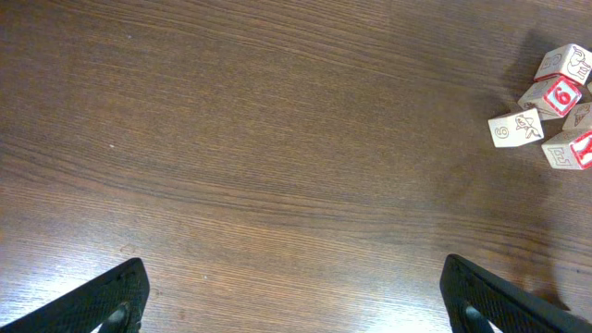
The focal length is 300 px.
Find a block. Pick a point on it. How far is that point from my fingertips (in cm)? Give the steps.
Where the fingertips would meet: at (293, 273), depth ≈ 9.5 cm
Block: at (516, 129), depth ≈ 28.8 cm
Ahead = object depth − fingertip depth = 28.8 − 9.5 = 19.3 cm
Right of the fingertips ≈ 21.4 cm
Down from the fingertips ≈ -7.0 cm
Straight-line distance = √(ahead² + right² + down²) = √(19.3² + 21.4² + (-7.0)²) = 29.7 cm
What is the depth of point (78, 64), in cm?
29.0
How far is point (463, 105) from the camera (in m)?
0.316
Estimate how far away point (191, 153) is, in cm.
29.9
